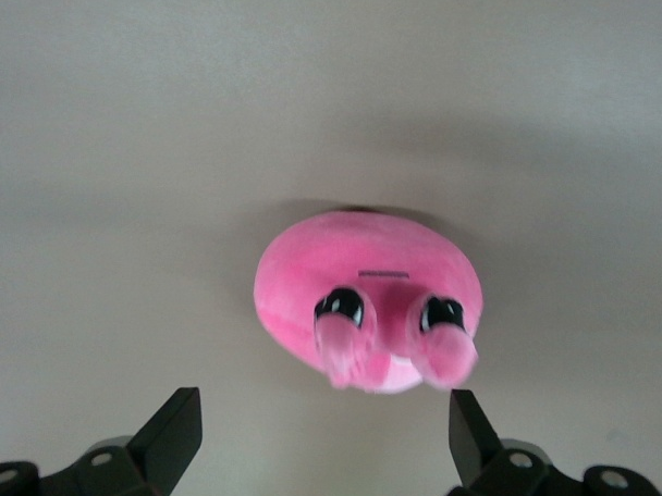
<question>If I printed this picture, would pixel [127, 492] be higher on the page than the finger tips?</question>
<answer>no</answer>
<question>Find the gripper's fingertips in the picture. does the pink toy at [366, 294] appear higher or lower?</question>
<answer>higher</answer>
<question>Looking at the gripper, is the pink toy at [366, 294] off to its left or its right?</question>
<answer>right</answer>
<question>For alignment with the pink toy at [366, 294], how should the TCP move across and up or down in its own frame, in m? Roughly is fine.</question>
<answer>right by 0.02, then up by 0.03</answer>
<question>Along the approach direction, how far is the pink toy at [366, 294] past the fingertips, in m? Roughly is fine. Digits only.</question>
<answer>0.11</answer>
